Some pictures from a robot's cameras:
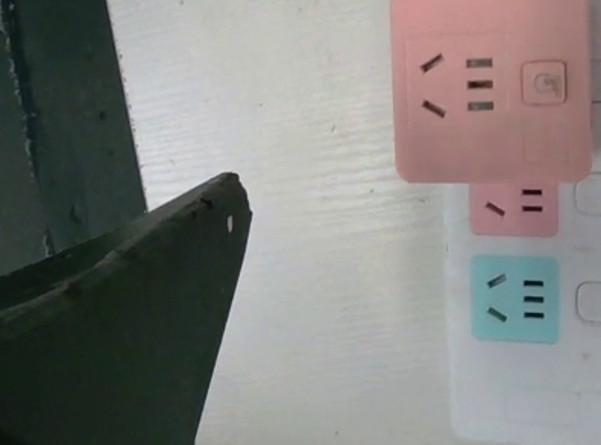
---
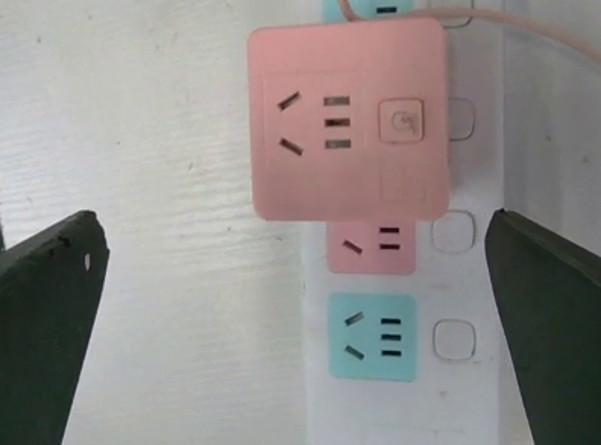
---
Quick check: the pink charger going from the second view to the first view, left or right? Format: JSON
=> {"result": "right"}
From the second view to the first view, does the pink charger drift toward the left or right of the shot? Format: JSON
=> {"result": "right"}
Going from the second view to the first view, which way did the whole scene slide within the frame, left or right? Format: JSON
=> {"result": "right"}
